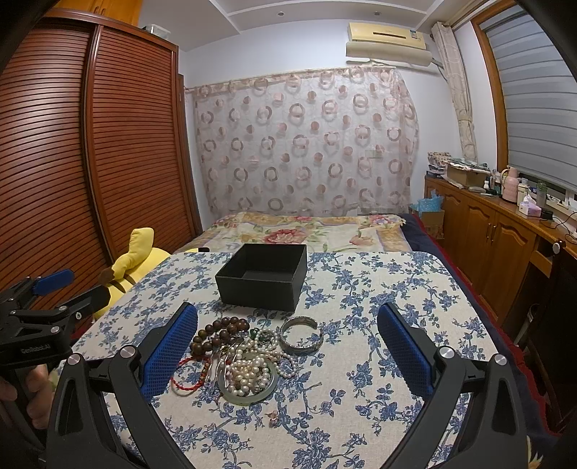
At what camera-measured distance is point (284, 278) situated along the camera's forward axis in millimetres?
423

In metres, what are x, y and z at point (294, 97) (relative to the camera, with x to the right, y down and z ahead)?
(0.066, -1.423, 1.843)

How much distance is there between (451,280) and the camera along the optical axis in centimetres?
34.2

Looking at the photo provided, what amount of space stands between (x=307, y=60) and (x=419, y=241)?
1977mm

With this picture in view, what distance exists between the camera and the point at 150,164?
3.341 ft

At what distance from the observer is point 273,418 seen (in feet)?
0.575

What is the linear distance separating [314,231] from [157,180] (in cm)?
100.5

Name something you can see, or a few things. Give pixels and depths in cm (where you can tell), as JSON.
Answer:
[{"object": "black box", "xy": [263, 276]}, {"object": "worktop", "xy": [361, 361], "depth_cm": 23.4}, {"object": "silver bangle", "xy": [301, 336]}]

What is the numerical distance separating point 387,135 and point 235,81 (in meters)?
1.642

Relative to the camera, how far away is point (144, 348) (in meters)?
0.067

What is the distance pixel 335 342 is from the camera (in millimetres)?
269

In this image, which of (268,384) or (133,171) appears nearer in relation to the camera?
(268,384)

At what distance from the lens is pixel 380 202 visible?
6.930 feet

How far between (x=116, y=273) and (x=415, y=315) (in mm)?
802

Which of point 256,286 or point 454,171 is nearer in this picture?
point 256,286

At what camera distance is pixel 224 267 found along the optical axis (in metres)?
0.370

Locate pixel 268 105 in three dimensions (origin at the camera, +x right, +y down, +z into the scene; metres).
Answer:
(-0.191, -1.371, 1.903)

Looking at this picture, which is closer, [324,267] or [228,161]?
[324,267]
